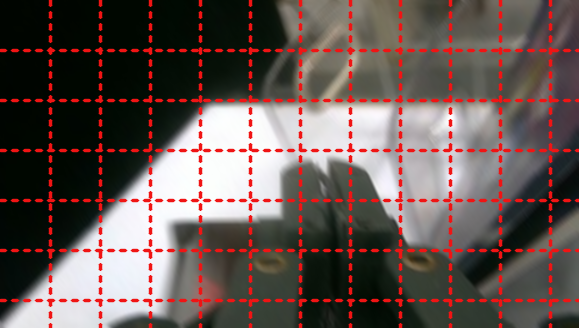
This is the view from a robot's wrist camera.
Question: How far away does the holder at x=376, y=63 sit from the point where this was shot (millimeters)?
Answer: Around 362 mm.

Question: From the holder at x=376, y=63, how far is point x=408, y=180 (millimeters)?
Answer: Around 151 mm.

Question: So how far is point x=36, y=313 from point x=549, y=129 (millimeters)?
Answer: Around 452 mm.

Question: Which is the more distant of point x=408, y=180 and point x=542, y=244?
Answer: Point x=408, y=180.

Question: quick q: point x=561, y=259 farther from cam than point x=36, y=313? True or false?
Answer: False.

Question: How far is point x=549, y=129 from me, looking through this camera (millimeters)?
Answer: Around 133 mm.

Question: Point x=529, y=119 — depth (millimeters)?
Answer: Around 171 mm.

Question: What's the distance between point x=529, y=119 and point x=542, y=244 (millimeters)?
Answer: Around 55 mm.

